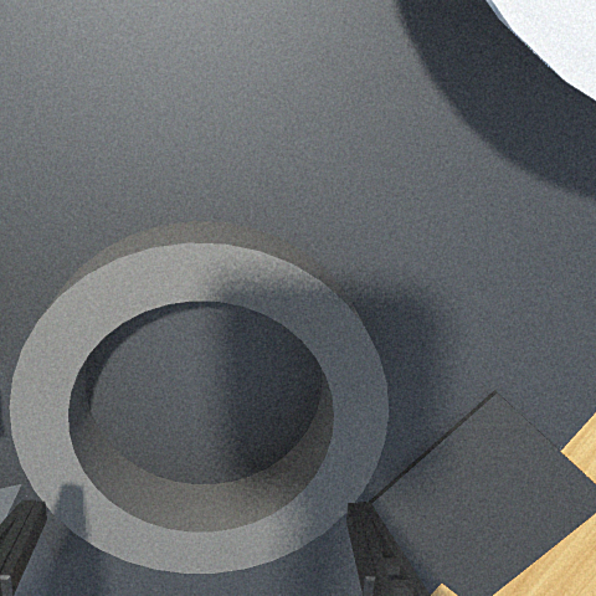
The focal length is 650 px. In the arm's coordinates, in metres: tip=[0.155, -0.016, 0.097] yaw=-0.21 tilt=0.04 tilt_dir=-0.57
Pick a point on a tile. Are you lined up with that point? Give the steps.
Tile: pixel (487, 501)
Spot straight below the gripper: (204, 398)
Error right in the picture ~ 0.099 m
Error up in the picture ~ -0.039 m
Picture right, in the arm's axes = (cos(yaw), sin(yaw)) = (cos(-0.21), sin(-0.21)) = (0.978, -0.208)
Picture up, in the arm's axes = (-sin(yaw), cos(yaw)) = (0.208, 0.978)
Move = error right * picture right + error up * picture up = 0.099 * (0.978, -0.208) + (-0.039) * (0.208, 0.978) = (0.089, -0.059) m
Goal = tip + move = (0.155, -0.016) + (0.089, -0.059) = (0.244, -0.075) m
Distance to move = sqrt(0.089**2 + (-0.059)**2) = 0.107 m
Lined up (within 0.02 m)? 0.107 >= 0.02, so no
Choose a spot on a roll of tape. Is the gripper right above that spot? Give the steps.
Roll of tape: pixel (169, 508)
Spot straight below the gripper: (204, 398)
Error right in the picture ~ -0.011 m
Error up in the picture ~ -0.031 m
Picture right, in the arm's axes = (cos(yaw), sin(yaw)) = (cos(-0.21), sin(-0.21)) = (0.978, -0.208)
Picture up, in the arm's axes = (-sin(yaw), cos(yaw)) = (0.208, 0.978)
Move = error right * picture right + error up * picture up = -0.011 * (0.978, -0.208) + (-0.031) * (0.208, 0.978) = (-0.017, -0.028) m
Goal = tip + move = (0.155, -0.016) + (-0.017, -0.028) = (0.138, -0.044) m
Distance to move = sqrt((-0.017)**2 + (-0.028)**2) = 0.033 m
Lined up (within 0.02 m)? 0.033 >= 0.02, so no
